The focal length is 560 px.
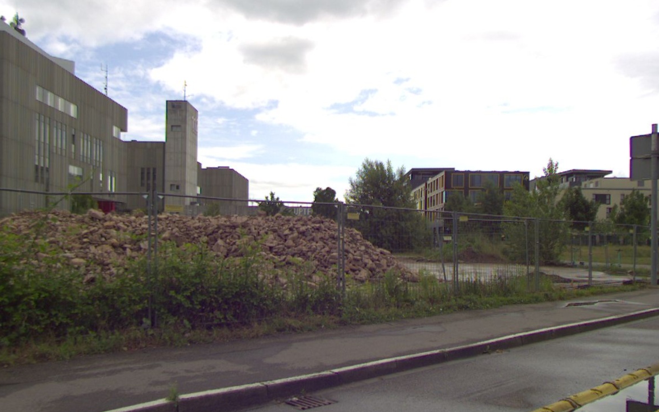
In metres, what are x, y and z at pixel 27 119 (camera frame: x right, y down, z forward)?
(-36.94, -10.15, 68.24)

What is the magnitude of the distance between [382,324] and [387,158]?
43692 mm

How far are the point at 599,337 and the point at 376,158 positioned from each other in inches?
1827

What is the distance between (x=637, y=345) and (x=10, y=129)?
70269 mm

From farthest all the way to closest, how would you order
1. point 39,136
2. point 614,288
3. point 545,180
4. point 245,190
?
point 39,136
point 545,180
point 614,288
point 245,190

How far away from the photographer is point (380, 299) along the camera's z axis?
1057 cm

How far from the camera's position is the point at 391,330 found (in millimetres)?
8955

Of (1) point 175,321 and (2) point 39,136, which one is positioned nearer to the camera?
(1) point 175,321

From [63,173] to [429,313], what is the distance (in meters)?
77.3

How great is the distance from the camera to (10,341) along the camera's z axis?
6.32m

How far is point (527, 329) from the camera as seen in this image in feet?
31.0

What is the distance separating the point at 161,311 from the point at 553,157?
32.2 metres

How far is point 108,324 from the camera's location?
24.0 ft

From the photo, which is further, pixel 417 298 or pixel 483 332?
pixel 417 298

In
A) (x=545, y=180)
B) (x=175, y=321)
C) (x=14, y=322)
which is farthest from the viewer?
(x=545, y=180)

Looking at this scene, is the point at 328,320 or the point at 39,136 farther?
the point at 39,136

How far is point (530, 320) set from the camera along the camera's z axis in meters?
10.4

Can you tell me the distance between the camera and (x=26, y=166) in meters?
67.8

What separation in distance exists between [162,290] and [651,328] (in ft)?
29.1

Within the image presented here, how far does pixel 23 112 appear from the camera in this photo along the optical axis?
2650 inches

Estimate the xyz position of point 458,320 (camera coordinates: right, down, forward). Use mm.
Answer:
(2326, 2005, 10210)

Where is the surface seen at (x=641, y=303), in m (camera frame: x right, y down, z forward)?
(7.58, 2.28, 13.91)

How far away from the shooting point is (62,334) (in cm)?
697
